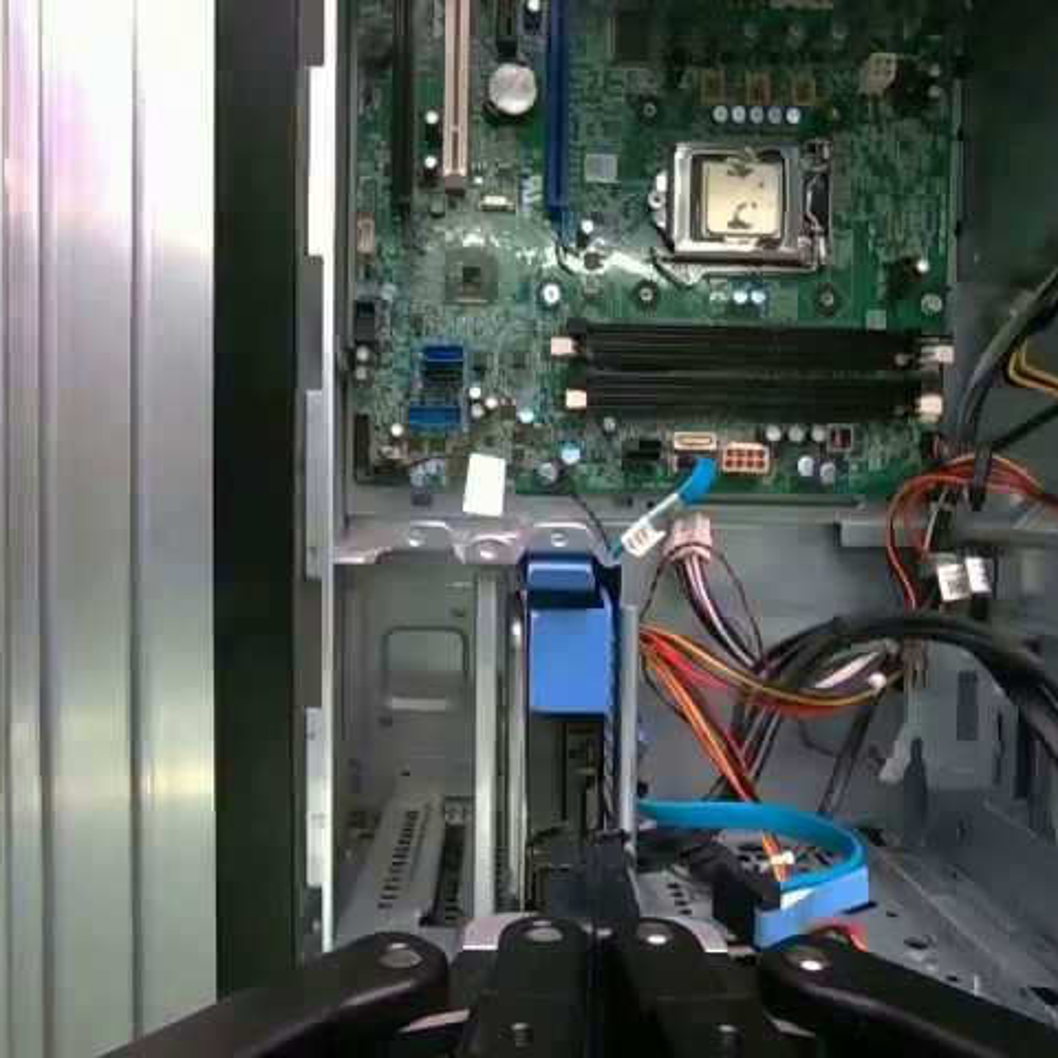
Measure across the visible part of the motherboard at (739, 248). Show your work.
Actual size ≈ 24.5 cm
Edges: (353, 243), (952, 251)
Size in pixels = √((952 - 353)² + (251 - 243)²) = 599 px
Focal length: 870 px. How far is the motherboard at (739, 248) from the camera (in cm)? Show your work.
Distance = focal length · actual size / size in pixels = 870 · 24.5 / 599 = 35.6 cm
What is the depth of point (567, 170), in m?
0.348
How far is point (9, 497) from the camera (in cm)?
37.4
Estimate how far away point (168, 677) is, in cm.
37.8
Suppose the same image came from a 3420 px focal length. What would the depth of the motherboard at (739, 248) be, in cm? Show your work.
Distance = focal length · actual size / size in pixels = 3420 · 24.5 / 599 = 139.9 cm
